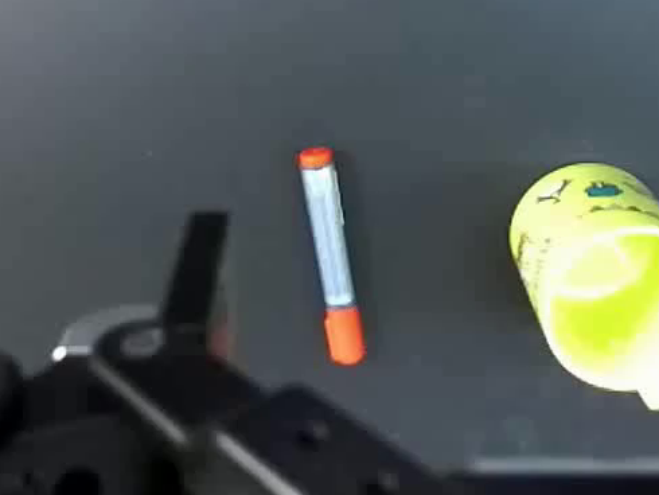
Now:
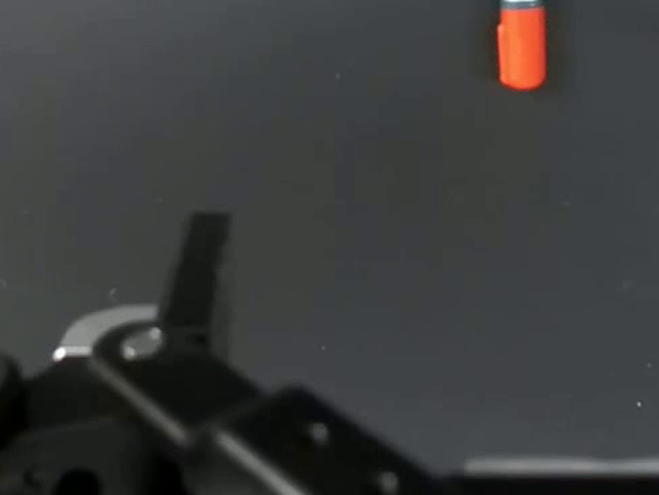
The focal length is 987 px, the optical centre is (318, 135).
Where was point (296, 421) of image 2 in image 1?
on the gripper
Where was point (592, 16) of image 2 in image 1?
[394, 305]
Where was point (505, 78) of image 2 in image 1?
[334, 357]
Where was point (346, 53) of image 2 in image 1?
hidden
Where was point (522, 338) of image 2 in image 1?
out of view
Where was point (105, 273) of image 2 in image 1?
out of view
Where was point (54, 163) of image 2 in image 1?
out of view
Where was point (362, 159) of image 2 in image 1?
hidden
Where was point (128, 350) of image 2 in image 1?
on the gripper
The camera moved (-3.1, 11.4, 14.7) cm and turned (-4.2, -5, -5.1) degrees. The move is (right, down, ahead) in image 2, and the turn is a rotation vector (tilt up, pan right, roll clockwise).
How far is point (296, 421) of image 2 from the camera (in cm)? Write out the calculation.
In image 1: it moves with the camera, so can't triangulate
Estimated depth ≈ 9.4 cm
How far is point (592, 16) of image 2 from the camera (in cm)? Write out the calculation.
In image 1: (394, 305)
Lens distortion: small
With the camera's turn undone = (394, 305) rotated by (4.2, 5, 5.1) degrees = (468, 243)
Parallax in y = 243 − 16 = 227 px
Pixels from centre = 243 − 135 = 108 px
Depth = (focal length × move down − pixels from centre × move ahead) / parallax = (987 × 11.4 − 108 × 14.7) / 227 = (11251.8 − 1587.6) / 227 = 9664.2 / 227 = 42.6 cm
